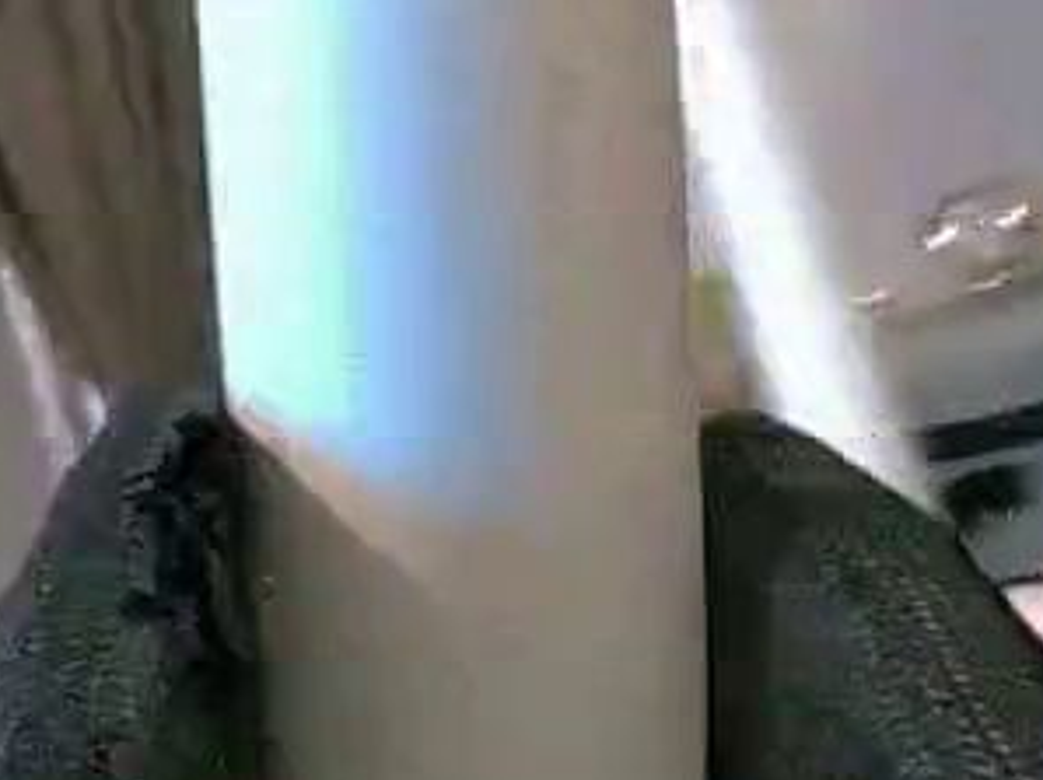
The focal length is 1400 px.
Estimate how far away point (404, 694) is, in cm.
8.8
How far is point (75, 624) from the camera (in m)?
0.08
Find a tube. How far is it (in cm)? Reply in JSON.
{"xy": [453, 183], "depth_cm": 8.6}
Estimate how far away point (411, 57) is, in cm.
8.5
